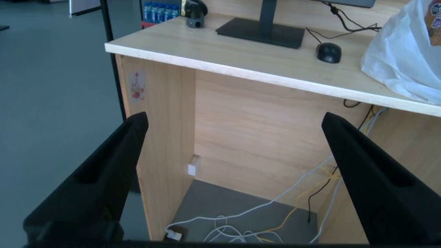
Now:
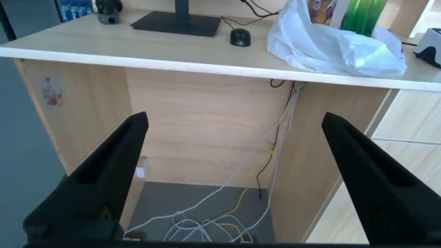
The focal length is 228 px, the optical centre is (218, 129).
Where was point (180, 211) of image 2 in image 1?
[224, 216]
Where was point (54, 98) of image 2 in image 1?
[138, 92]
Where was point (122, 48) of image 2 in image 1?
[210, 53]
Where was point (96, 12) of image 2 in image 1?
[183, 16]
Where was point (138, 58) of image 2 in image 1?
[226, 65]
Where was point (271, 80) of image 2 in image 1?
[348, 101]
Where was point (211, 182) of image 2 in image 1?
[260, 193]
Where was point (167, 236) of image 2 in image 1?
[207, 238]
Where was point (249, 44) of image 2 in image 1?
[338, 61]
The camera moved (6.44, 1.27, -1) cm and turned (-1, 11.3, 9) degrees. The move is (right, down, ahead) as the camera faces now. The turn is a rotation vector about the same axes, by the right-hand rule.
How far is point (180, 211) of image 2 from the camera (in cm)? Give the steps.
Match in image 1: (224, 216)
Lens distortion: small
Without the rotation = (224, 216) rotated by (1, -11.3, -9) degrees = (192, 214)
Disparity in x = 192 - 180 = 12 px
Pixels from centre = 192 - 218 = -26 px
Depth = (focal length * move right - pixels from centre * move ahead) / disparity = (228 * 6.44 - (-26) * (-1)) / 12 = (1468.32 - 26) / 12 = 1442.32 / 12 = 120.2 cm
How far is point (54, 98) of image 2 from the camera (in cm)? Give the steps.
Match in image 1: (138, 92)
Lens distortion: small
Without the rotation = (138, 92) rotated by (1, -11.3, -9) degrees = (77, 102)
Disparity in x = 77 - 54 = 23 px
Pixels from centre = 77 - 218 = -141 px
Depth = (focal length * move right - pixels from centre * move ahead) / disparity = (228 * 6.44 - (-141) * (-1)) / 23 = (1468.32 - 141) / 23 = 1327.32 / 23 = 57.7 cm
